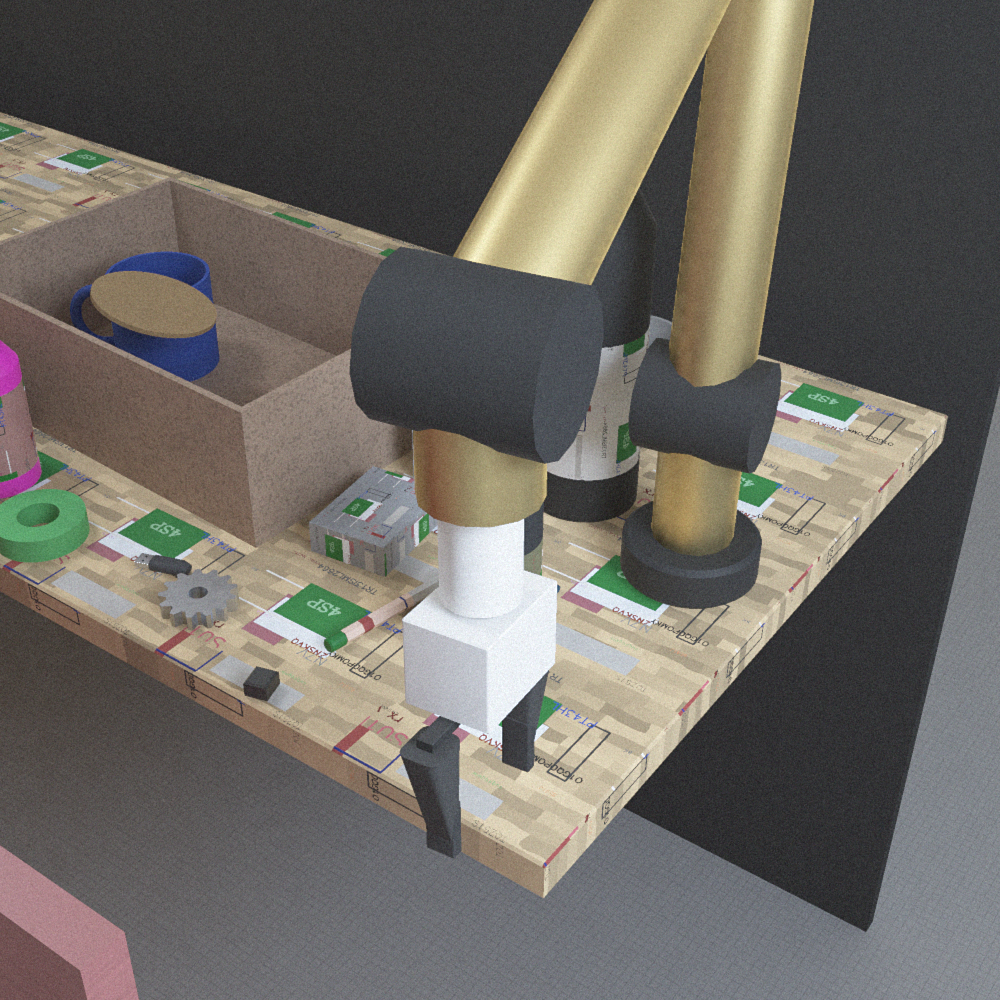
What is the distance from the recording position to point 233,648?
3.273 ft

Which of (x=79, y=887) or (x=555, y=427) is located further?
(x=79, y=887)

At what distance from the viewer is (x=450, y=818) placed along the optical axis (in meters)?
0.701

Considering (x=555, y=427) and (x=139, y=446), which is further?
(x=139, y=446)

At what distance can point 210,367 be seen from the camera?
51.55 inches

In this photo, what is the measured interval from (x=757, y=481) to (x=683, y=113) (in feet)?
1.385

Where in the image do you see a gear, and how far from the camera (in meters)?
[198,599], 1.023 meters

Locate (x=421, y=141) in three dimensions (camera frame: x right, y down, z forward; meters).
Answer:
(-0.088, -0.401, 1.606)

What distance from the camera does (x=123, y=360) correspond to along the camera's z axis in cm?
109.6

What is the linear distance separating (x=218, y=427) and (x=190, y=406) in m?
0.030

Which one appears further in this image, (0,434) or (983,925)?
(983,925)

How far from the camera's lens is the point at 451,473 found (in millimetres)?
621

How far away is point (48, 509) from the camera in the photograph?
1.111 metres

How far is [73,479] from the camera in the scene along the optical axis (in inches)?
46.05

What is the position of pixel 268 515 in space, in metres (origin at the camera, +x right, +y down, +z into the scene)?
(-0.176, 0.012, 1.092)

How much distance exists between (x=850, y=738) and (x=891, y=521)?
30.3 cm

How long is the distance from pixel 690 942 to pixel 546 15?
1.093 meters

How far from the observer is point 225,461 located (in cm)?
106.8
